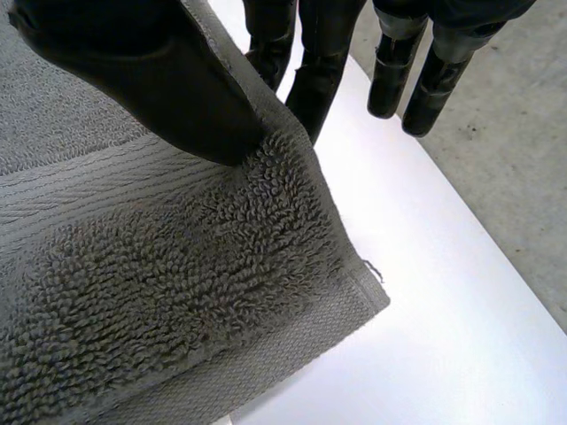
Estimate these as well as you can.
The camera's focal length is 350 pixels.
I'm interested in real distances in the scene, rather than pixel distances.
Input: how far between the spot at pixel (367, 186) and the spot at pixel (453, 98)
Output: About 24.8 cm
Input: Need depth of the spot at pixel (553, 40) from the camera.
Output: About 46.3 cm
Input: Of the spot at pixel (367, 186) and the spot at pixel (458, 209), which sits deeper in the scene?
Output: The spot at pixel (458, 209)
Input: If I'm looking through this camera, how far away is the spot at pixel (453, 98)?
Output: About 55.6 cm
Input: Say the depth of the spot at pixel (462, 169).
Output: About 56.1 cm
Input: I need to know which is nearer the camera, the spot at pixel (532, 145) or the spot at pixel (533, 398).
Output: The spot at pixel (533, 398)
